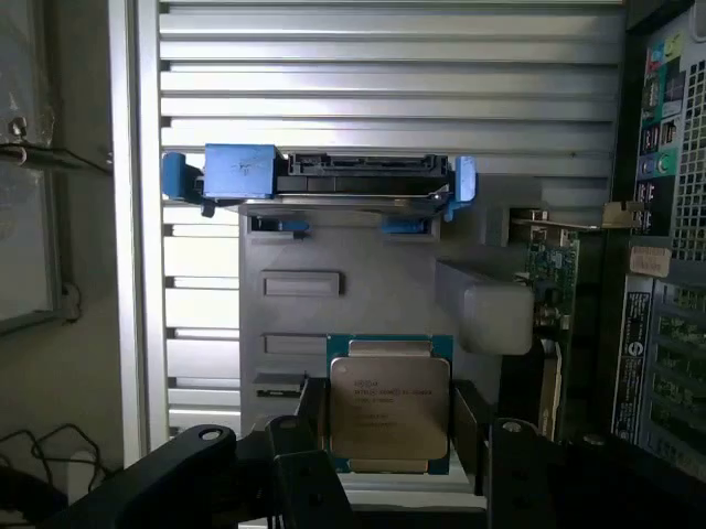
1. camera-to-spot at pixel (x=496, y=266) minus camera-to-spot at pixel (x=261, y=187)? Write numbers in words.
Fifteen centimetres
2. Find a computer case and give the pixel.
(x=662, y=354)
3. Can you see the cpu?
Yes
